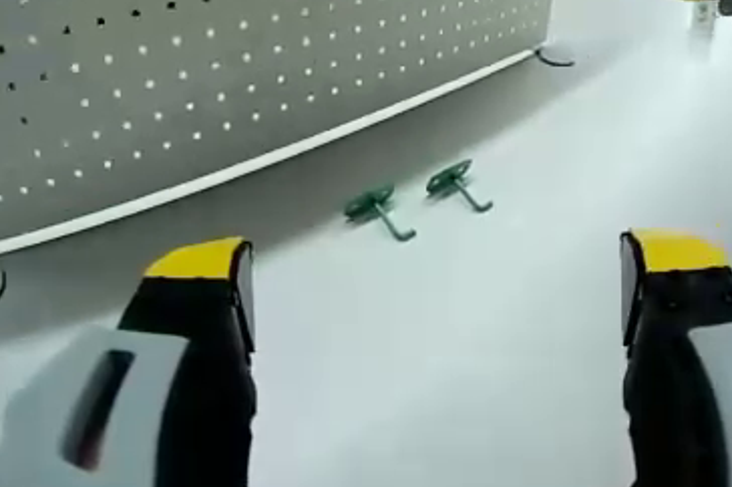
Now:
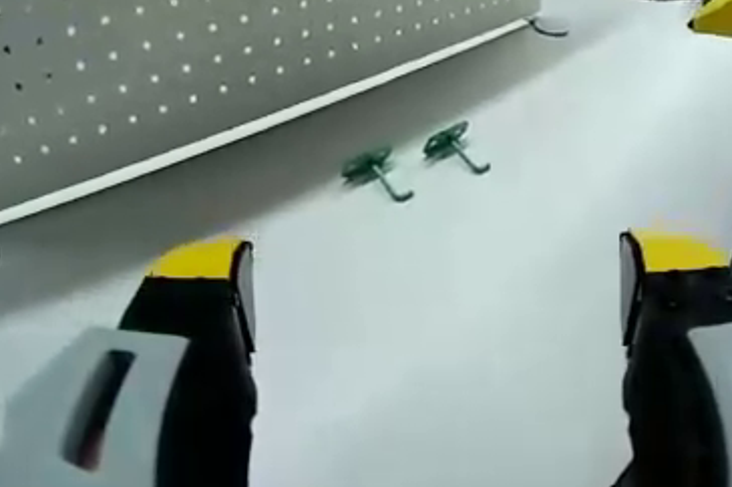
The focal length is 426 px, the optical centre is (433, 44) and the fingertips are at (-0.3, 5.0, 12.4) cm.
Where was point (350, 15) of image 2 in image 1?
[354, 51]
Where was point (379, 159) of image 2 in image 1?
[381, 198]
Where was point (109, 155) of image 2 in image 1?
[114, 189]
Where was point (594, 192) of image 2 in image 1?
[595, 220]
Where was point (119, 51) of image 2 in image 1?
[123, 89]
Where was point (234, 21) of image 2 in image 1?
[237, 59]
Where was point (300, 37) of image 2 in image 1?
[303, 74]
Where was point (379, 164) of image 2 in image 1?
[381, 203]
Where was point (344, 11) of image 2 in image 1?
[348, 47]
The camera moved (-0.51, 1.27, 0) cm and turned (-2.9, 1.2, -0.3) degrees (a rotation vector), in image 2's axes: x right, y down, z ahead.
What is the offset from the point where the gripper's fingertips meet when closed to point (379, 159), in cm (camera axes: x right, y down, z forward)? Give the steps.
In image 1: (381, 198)
Lens distortion: too large to triangulate
Depth ≈ 30.7 cm
Right of the camera ≈ -4.0 cm
Down from the camera ≈ 8.6 cm
From the fingertips = (right, down, depth) - fingertips = (-4.0, 8.6, 30.7) - (-0.3, 5.0, 12.4) = (-3.7, 3.6, 18.3) cm
Between the fingers? no
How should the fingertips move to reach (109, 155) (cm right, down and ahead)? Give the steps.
In image 1: (114, 189)
Lens distortion: too large to triangulate
Depth ≈ 24.0 cm
Right of the camera ≈ -24.0 cm
Down from the camera ≈ 8.3 cm
From the fingertips = (right, down, depth) - fingertips = (-24.0, 8.3, 24.0) - (-0.3, 5.0, 12.4) = (-23.7, 3.3, 11.6) cm
Between the fingers? no
